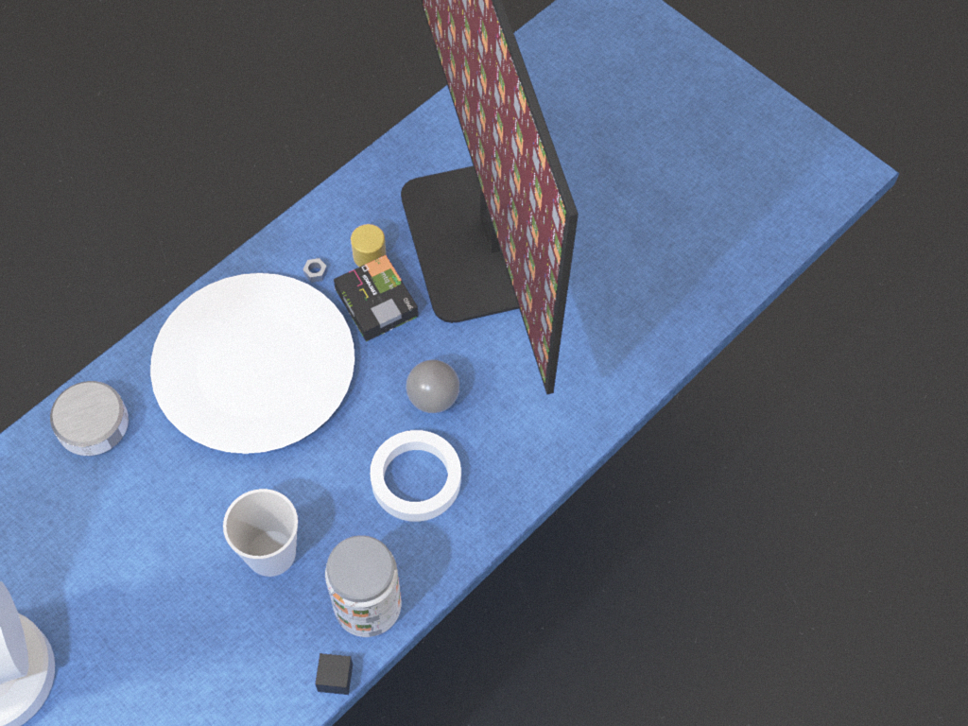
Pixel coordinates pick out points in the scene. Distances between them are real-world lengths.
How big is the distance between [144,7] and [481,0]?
1.552 metres

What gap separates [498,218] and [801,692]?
0.990m

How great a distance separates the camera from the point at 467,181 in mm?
1785

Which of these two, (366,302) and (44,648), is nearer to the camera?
(44,648)

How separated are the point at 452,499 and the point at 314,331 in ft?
0.921

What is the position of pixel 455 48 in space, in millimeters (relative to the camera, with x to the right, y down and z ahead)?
(-33, -365, 1590)

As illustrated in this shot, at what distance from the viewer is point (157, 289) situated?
242.5 centimetres

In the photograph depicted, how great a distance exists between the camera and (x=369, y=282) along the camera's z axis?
169.3cm

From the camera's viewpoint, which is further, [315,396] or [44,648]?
[315,396]

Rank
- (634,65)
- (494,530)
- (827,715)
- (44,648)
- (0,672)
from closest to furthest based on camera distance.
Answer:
1. (0,672)
2. (44,648)
3. (494,530)
4. (634,65)
5. (827,715)

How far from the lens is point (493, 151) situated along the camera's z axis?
1.493 metres

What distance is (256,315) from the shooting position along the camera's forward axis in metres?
1.696

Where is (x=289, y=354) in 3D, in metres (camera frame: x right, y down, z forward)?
(-0.237, -0.010, 1.671)

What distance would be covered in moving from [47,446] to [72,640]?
24.1 cm

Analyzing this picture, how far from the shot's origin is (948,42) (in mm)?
2714

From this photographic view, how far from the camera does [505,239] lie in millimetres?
1550

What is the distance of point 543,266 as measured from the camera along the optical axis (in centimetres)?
136.7
